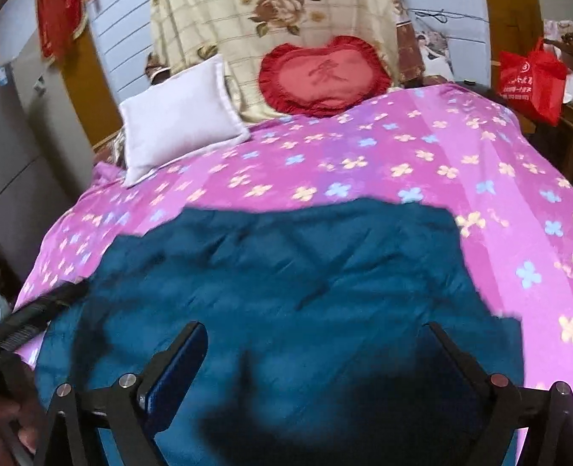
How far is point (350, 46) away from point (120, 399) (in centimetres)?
105.7

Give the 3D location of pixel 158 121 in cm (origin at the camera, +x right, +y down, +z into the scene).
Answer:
(-41.6, -36.1, 71.5)

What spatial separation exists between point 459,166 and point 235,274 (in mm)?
404

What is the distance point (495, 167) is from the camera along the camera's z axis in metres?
0.340

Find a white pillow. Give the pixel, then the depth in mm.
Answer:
[179, 115], 712 mm

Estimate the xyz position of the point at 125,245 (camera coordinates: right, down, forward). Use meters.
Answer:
(-0.243, 0.014, 0.340)

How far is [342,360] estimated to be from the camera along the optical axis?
0.462 ft

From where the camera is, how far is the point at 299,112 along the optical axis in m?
0.823

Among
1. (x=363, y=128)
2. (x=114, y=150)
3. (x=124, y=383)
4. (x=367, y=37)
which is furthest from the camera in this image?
(x=114, y=150)

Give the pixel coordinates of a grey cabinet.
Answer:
(5,153)

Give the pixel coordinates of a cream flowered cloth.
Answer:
[273, 5]

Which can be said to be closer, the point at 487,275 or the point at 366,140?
the point at 487,275

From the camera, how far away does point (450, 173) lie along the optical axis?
14.35 inches

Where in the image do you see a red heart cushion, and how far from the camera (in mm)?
[326,77], 768 mm

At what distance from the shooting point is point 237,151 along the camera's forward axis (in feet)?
2.081

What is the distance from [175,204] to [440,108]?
0.697 m

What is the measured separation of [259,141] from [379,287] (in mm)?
561

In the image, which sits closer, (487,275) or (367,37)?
(487,275)

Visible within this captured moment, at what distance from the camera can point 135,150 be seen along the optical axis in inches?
28.45

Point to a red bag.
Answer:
[532, 81]

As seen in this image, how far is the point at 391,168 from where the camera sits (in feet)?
1.339

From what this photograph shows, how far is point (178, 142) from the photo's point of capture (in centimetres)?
71.3
